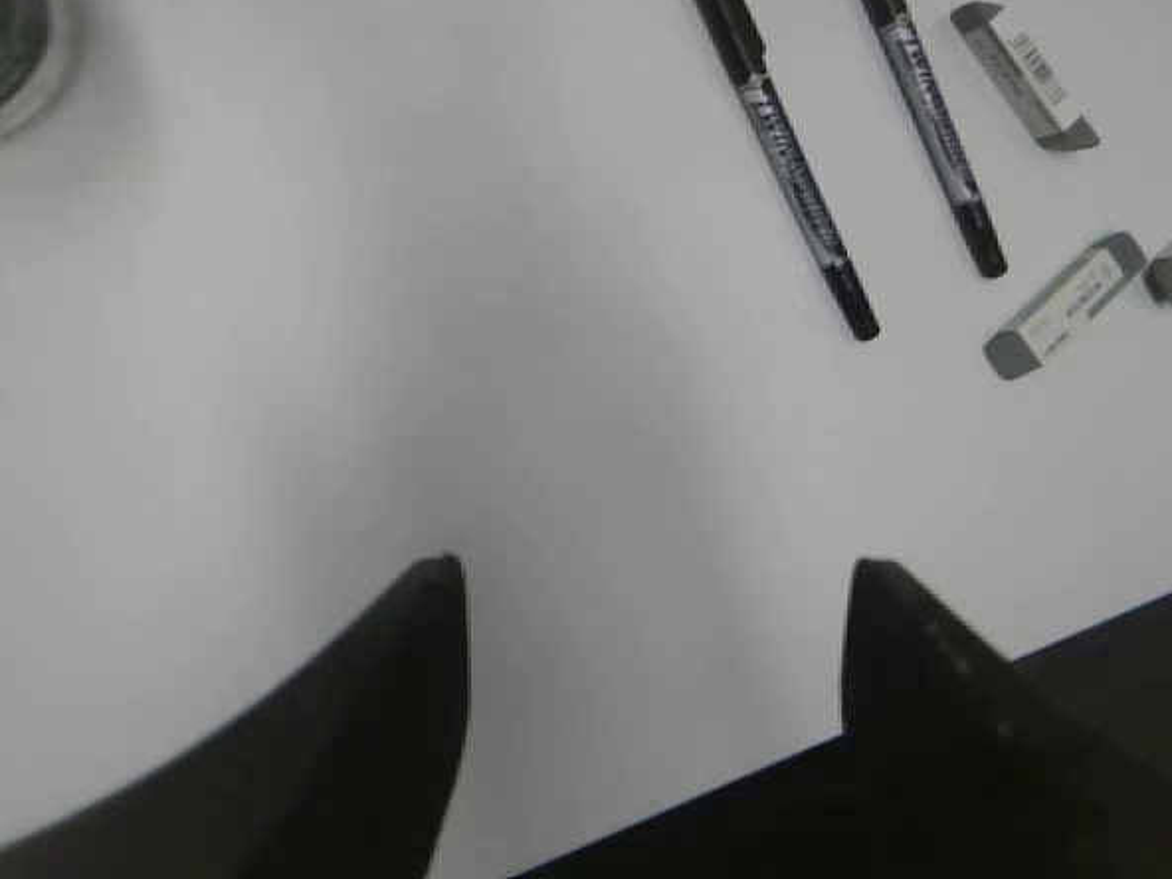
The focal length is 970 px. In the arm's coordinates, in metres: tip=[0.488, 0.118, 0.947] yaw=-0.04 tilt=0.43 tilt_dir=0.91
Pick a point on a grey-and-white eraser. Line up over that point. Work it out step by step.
Grey-and-white eraser: pixel (1004, 48)
Where the gripper would land: (492, 474)
Error right in the image ≈ 0.164 m
Error up in the image ≈ 0.136 m
Image right, in the arm's axes = (cos(yaw), sin(yaw)) = (cos(-0.04), sin(-0.04)) = (0.999, -0.040)
Image up, in the arm's axes = (-sin(yaw), cos(yaw)) = (0.040, 0.999)
Move = error right · image right + error up · image up = 0.164 · (0.999, -0.040) + 0.136 · (0.040, 0.999) = (0.169, 0.129) m
Target = tip + move = (0.488, 0.118) + (0.169, 0.129) = (0.657, 0.247) m
Length of the move = √(0.169² + 0.129²) = 0.213 m
Lined up to begin with (within 0.02 m)? 0.213 ≥ 0.02, so no
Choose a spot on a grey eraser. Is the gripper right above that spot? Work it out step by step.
Grey eraser: pixel (1040, 329)
Where the gripper would land: (492, 474)
Error right in the image ≈ 0.182 m
Error up in the image ≈ 0.045 m
Image right, in the arm's axes = (cos(yaw), sin(yaw)) = (cos(-0.04), sin(-0.04)) = (0.999, -0.040)
Image up, in the arm's axes = (-sin(yaw), cos(yaw)) = (0.040, 0.999)
Move = error right · image right + error up · image up = 0.182 · (0.999, -0.040) + 0.045 · (0.040, 0.999) = (0.184, 0.038) m
Target = tip + move = (0.488, 0.118) + (0.184, 0.038) = (0.672, 0.156) m
Length of the move = √(0.184² + 0.038²) = 0.188 m
Lined up (within 0.02 m)? 0.188 ≥ 0.02, so no
